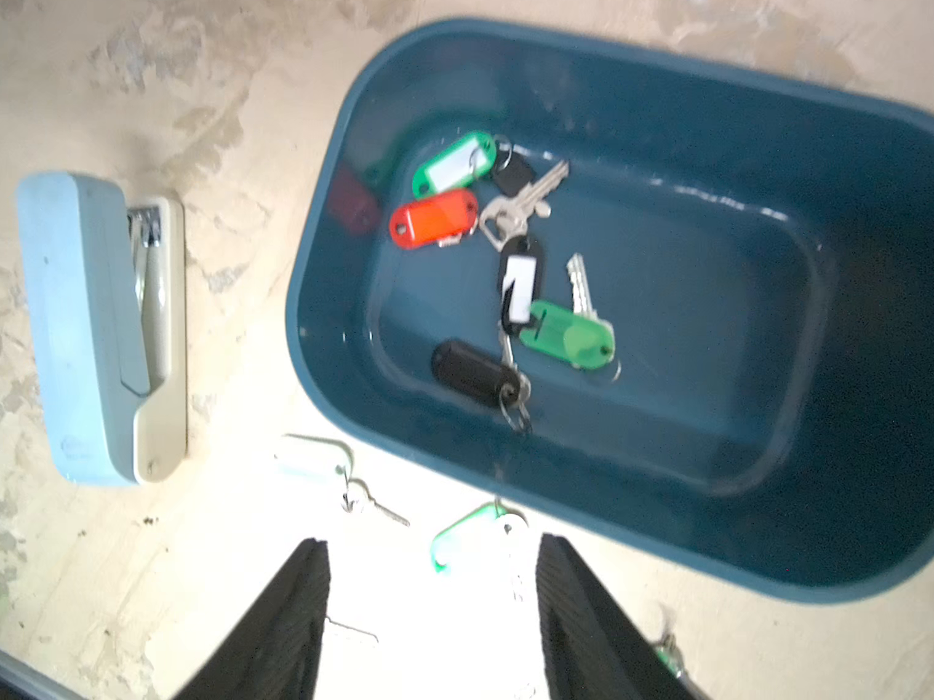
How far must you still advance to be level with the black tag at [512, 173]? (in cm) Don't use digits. seventeen centimetres
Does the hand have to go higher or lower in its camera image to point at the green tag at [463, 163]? up
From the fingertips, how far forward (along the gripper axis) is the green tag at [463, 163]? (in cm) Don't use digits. eighteen centimetres
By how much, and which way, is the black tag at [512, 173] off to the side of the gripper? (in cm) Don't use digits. right by four centimetres
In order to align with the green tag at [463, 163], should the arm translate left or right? right
